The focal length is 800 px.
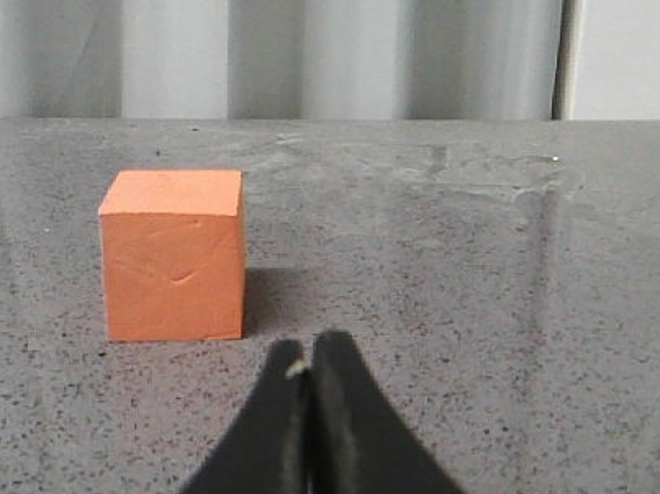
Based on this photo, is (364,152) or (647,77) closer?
(364,152)

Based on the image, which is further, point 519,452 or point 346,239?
point 346,239

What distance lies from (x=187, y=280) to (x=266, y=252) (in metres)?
0.105

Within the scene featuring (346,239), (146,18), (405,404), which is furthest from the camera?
(146,18)

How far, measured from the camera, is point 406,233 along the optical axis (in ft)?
1.607

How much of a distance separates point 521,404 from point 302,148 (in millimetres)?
364

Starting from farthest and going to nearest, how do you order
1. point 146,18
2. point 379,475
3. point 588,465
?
point 146,18 > point 588,465 > point 379,475

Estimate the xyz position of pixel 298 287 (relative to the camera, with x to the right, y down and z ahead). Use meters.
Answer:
(-0.016, 0.021, 0.420)

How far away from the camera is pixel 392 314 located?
39.4 cm

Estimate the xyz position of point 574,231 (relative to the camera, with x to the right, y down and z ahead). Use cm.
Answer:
(14.8, -1.0, 49.8)

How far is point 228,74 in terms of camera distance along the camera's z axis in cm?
72.4

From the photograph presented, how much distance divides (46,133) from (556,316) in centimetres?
46.3

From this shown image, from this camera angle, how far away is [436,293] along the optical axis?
1.361 ft

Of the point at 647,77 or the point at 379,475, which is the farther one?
the point at 647,77

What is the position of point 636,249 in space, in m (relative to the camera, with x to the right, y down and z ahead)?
(0.176, 0.001, 0.473)

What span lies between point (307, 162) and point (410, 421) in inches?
12.89

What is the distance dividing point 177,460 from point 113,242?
10.2 cm

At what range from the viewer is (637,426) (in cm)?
31.7

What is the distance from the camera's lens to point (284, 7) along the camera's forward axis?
0.701 meters

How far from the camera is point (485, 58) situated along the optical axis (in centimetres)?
72.5

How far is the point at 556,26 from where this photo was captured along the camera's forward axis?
0.711 metres

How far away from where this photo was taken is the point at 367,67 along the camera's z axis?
0.726 m

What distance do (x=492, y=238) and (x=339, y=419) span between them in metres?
0.406
